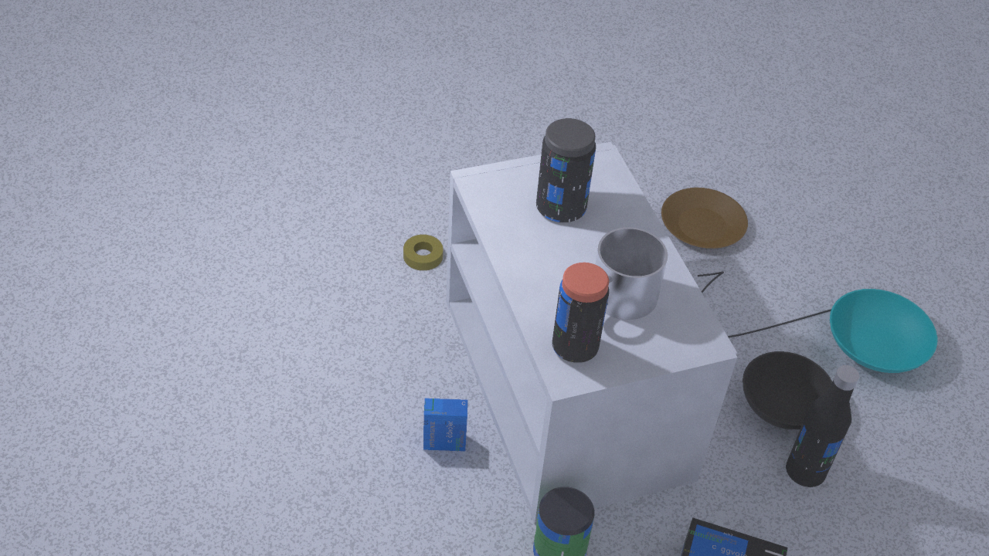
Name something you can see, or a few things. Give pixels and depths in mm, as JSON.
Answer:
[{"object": "bottle", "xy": [823, 431], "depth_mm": 1651}, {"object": "plate", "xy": [704, 218], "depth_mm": 2117}]

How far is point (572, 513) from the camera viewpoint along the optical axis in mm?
1570

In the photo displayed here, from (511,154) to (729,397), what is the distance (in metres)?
0.643

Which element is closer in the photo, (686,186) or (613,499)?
(613,499)

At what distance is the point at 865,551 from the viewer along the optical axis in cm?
168.0

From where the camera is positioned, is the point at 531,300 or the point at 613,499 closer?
the point at 531,300

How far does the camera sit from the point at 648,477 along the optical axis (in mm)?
1690

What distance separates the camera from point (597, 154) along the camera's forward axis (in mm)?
1786

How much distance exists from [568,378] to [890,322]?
0.733 meters

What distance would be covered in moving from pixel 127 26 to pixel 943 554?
180.0 centimetres

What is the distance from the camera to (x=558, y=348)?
4.936 feet

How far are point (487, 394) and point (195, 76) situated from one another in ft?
3.122

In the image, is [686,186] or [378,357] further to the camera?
[686,186]

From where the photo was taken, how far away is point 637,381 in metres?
1.498

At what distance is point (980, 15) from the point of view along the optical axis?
2.602m

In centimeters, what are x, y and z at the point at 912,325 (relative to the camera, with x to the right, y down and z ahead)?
(68.3, 7.8, 194.9)

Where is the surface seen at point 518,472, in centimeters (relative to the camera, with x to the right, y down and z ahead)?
(3.5, 28.1, 172.0)

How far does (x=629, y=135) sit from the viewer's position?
2.266 meters
